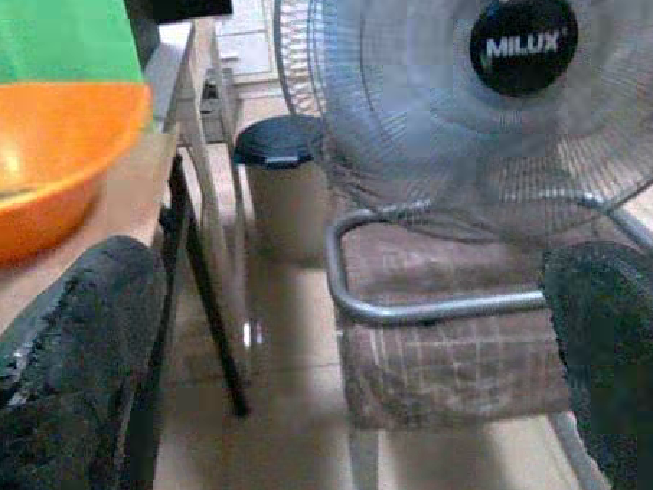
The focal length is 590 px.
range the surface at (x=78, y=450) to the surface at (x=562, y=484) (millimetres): 949
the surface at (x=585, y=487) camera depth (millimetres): 865
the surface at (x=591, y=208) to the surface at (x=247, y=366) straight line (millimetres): 640
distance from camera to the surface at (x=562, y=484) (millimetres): 879
